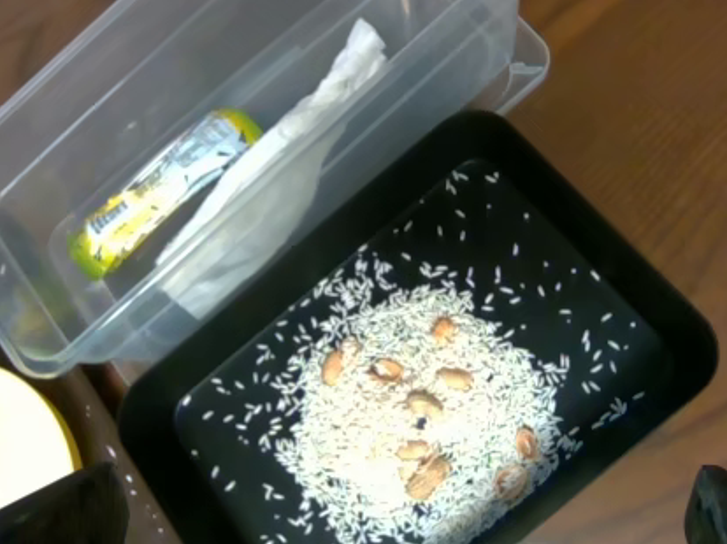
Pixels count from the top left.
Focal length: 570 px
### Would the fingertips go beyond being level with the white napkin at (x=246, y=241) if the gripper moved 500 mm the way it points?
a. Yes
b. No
a

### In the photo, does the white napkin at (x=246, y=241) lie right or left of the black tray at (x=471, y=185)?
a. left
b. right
a

